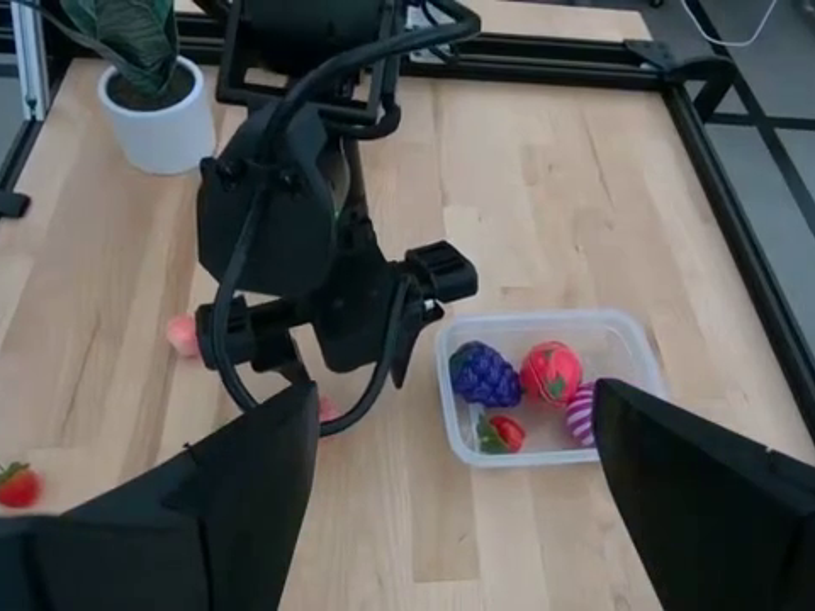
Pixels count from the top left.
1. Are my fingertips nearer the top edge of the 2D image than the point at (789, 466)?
Yes.
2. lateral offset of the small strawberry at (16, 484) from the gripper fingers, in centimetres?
Left 27.7cm.
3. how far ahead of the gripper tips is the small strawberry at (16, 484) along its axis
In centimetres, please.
21.2cm.
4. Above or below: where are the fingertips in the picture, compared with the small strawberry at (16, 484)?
Above.
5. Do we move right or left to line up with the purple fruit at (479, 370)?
Right.
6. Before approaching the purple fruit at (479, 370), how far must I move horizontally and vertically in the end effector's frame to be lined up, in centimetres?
Right 4.9cm and down 13.9cm.
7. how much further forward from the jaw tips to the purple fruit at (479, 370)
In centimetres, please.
28.4cm.
